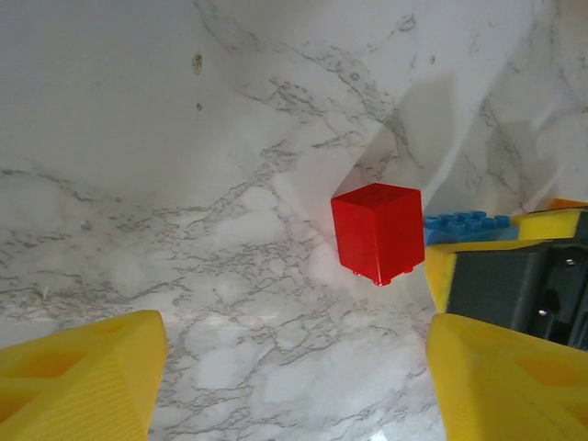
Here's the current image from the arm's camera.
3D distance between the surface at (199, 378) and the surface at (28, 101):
13.1 cm.
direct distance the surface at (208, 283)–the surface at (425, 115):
15.3 cm.
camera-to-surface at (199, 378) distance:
16.7 cm.
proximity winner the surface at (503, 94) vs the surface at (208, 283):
The surface at (208, 283).
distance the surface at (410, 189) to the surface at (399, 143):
3.9 cm.
